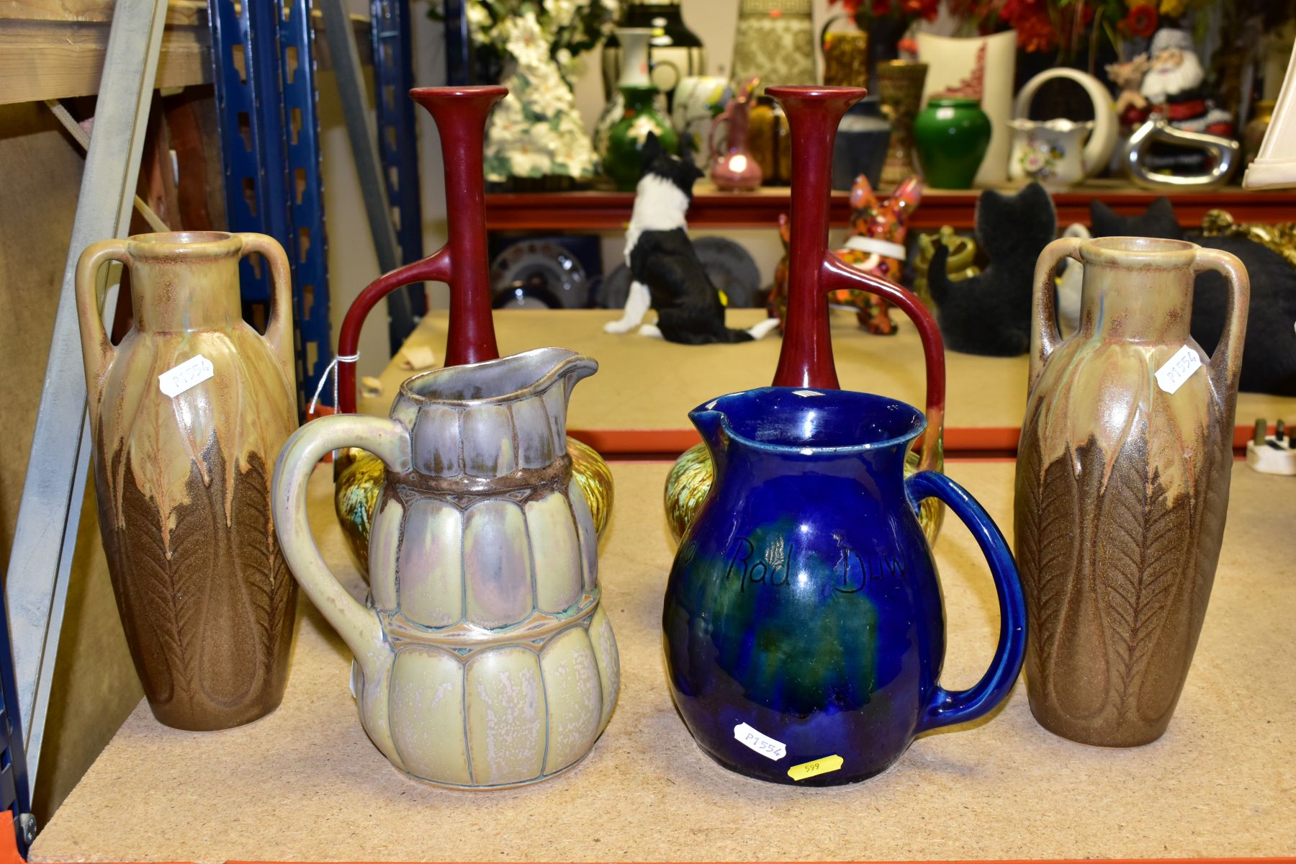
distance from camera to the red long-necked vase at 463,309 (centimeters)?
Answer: Around 120.5 cm.
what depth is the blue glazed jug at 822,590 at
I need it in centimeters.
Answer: That's 94.7 cm.
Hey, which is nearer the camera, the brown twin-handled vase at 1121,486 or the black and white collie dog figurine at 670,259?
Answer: The brown twin-handled vase is closer.
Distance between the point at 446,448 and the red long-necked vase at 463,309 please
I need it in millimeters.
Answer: roughly 268 mm
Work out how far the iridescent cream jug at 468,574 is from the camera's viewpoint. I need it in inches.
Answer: Maybe 37.8 in.
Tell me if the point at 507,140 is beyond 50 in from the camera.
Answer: yes
